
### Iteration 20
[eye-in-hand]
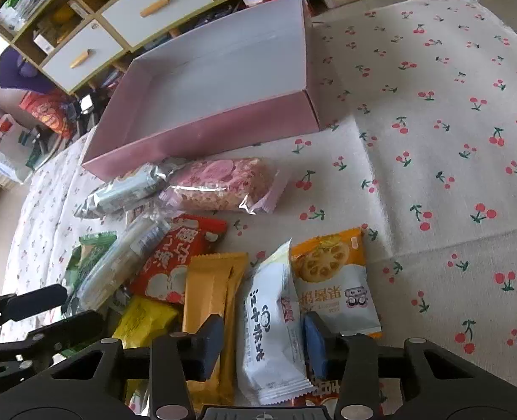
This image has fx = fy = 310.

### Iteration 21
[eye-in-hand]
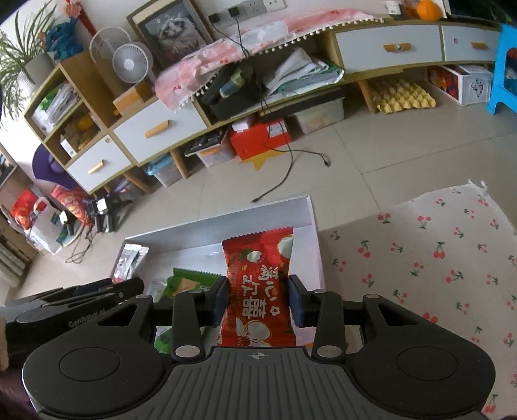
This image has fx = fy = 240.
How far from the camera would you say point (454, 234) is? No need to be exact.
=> The distance between the lens and point (454, 234) is 17 cm.
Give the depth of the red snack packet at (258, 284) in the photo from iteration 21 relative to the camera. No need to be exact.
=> The camera is separated from the red snack packet at (258, 284) in the photo from iteration 21 by 13 cm.
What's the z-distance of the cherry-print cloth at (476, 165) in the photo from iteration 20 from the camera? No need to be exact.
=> The cherry-print cloth at (476, 165) in the photo from iteration 20 sits 17 cm from the camera.
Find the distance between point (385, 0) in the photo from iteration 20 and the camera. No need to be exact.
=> The distance between the lens and point (385, 0) in the photo from iteration 20 is 82 cm.
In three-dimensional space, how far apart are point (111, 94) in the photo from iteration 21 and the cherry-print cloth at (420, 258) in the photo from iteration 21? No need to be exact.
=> The straight-line distance between point (111, 94) in the photo from iteration 21 and the cherry-print cloth at (420, 258) in the photo from iteration 21 is 118 cm.
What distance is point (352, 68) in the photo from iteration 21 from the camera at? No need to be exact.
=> Point (352, 68) in the photo from iteration 21 has a depth from the camera of 67 cm.
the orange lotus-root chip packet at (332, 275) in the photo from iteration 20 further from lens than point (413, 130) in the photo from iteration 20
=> No
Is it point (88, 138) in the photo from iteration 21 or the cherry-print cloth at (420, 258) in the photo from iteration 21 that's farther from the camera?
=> Seen from the camera, of point (88, 138) in the photo from iteration 21 and the cherry-print cloth at (420, 258) in the photo from iteration 21 the further one is point (88, 138) in the photo from iteration 21.
